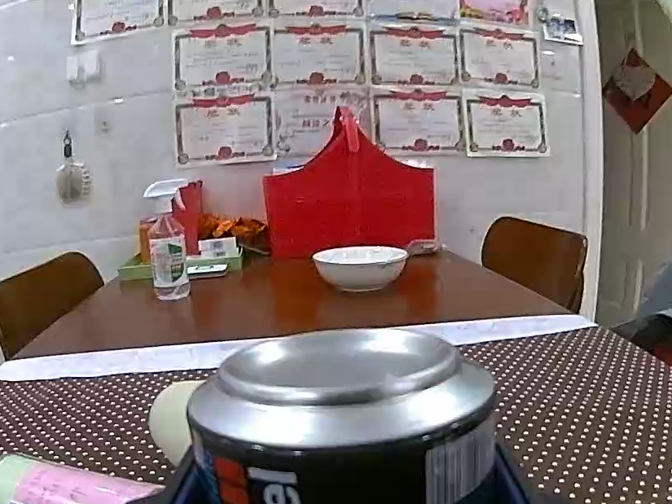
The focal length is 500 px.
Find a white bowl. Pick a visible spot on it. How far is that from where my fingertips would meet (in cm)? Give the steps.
Where the fingertips would meet: pixel (346, 455), depth ≈ 13.1 cm
White bowl: pixel (344, 267), depth ≈ 84.3 cm
Forward = object depth - fingertip depth = 84.3 - 13.1 = 71.2 cm
Right of the fingertips ≈ -0.3 cm
Down from the fingertips ≈ -13.3 cm
Distance = sqrt(forward^2 + right^2 + down^2) = sqrt(71.2^2 + (-0.3)^2 + (-13.3)^2) = 72.4 cm
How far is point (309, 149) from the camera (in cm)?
134.4
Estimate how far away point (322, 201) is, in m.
1.194
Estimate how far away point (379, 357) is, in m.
0.098
